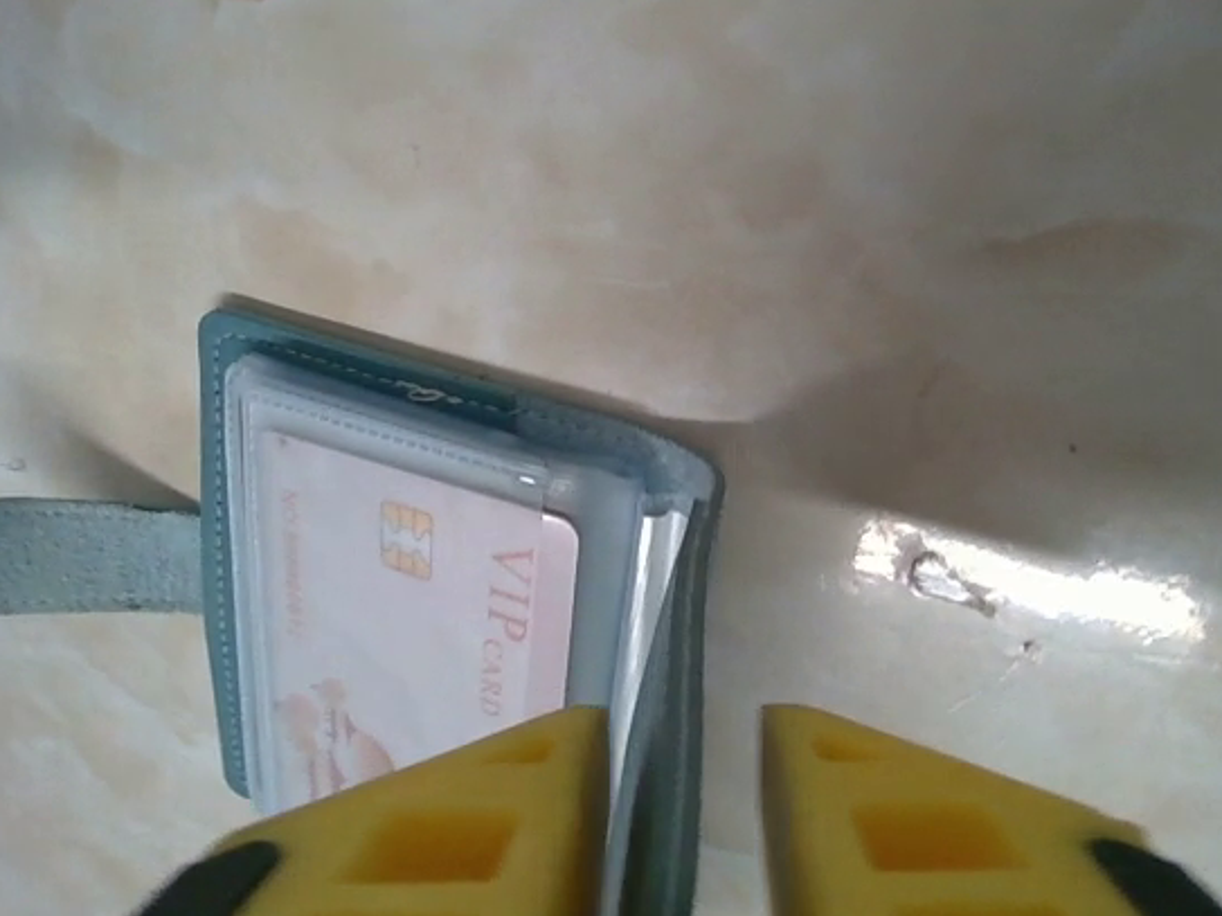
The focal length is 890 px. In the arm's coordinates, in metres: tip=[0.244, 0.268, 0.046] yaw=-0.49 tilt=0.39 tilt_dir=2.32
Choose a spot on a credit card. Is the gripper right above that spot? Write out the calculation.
Credit card: pixel (412, 606)
Going straight down, the gripper lands at: (780, 580)
Error right in the picture: about -0.053 m
Error up in the picture: about -0.008 m
Picture right, in the arm's axes = (cos(yaw), sin(yaw)) = (cos(-0.49), sin(-0.49)) = (0.882, -0.471)
Picture up, in the arm's axes = (-sin(yaw), cos(yaw)) = (0.471, 0.882)
Move = error right * picture right + error up * picture up = -0.053 * (0.882, -0.471) + (-0.008) * (0.471, 0.882) = (-0.051, 0.018) m
Target = tip + move = (0.244, 0.268) + (-0.051, 0.018) = (0.193, 0.286) m
Distance to move = sqrt((-0.051)^2 + 0.018^2) = 0.054 m
Lined up (within 0.02 m)? 0.054 >= 0.02, so no
